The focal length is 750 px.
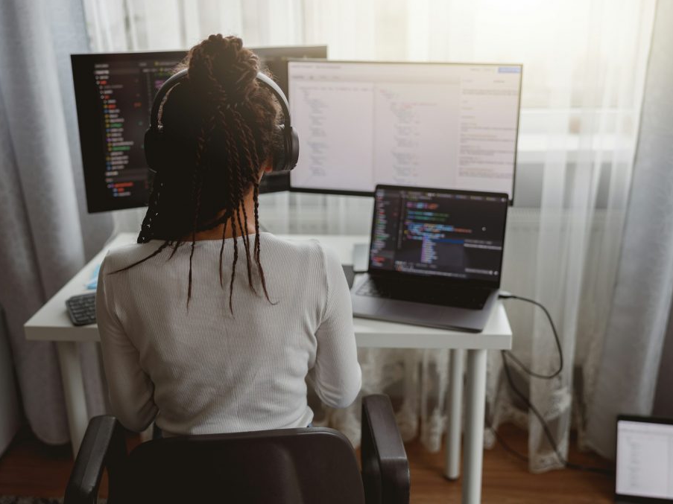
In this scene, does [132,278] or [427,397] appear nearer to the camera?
[132,278]

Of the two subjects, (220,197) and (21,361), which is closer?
(220,197)

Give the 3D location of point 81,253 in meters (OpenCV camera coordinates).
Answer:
(-0.67, 0.00, 1.97)

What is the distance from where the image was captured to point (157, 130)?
3.67 ft

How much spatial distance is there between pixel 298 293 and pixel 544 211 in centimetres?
106

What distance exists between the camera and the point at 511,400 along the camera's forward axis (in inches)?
87.0

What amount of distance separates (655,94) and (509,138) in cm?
37

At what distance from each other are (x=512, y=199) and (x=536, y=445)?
736mm

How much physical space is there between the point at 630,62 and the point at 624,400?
0.87m

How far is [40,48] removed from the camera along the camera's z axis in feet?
5.83

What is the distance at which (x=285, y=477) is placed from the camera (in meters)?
0.95

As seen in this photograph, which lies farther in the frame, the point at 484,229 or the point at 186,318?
the point at 484,229

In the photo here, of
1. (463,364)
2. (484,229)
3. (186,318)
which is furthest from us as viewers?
(463,364)

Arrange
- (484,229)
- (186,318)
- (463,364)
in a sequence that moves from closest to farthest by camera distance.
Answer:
1. (186,318)
2. (484,229)
3. (463,364)

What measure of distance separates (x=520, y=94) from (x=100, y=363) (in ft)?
4.46

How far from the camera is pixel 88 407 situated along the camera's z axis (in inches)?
83.1

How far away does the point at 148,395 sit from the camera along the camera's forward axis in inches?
48.1

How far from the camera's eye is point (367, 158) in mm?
1787

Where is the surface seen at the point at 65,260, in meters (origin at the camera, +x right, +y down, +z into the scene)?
(-0.70, 0.02, 1.93)

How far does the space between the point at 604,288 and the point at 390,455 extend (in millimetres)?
1108

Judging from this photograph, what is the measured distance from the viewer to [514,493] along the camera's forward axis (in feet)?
6.52

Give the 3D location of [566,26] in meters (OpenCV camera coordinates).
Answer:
(0.55, -0.55, 1.81)

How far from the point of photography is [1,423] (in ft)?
6.91
